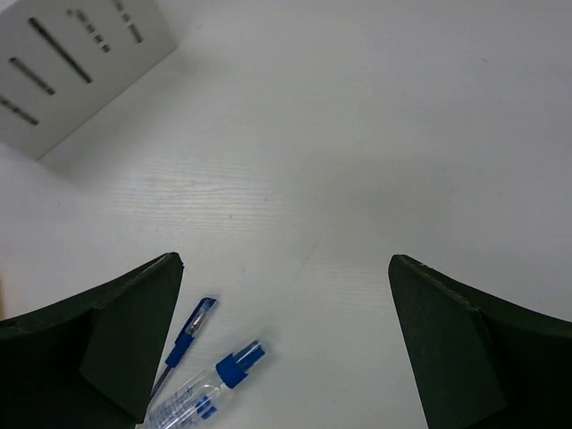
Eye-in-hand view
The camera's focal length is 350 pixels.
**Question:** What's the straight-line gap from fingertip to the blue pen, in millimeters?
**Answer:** 185

